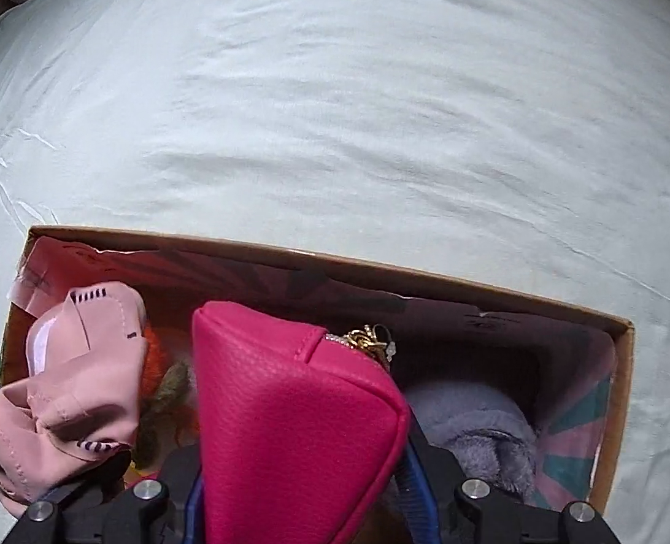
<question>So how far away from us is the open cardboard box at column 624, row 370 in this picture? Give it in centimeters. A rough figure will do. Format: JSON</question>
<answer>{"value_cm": 11}</answer>
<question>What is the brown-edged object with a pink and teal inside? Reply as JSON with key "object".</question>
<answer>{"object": "cardboard box"}</answer>
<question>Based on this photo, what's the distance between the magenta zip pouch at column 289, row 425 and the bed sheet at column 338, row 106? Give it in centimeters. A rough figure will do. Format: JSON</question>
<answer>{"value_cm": 25}</answer>
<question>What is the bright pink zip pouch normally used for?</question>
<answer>It is used to hold and carry small personal items.</answer>
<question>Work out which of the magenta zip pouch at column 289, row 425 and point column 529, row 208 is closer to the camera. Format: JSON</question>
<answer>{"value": "magenta zip pouch at column 289, row 425"}</answer>
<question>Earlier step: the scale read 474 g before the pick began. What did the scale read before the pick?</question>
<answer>474 g</answer>
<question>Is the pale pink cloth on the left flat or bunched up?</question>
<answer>Bunched up</answer>
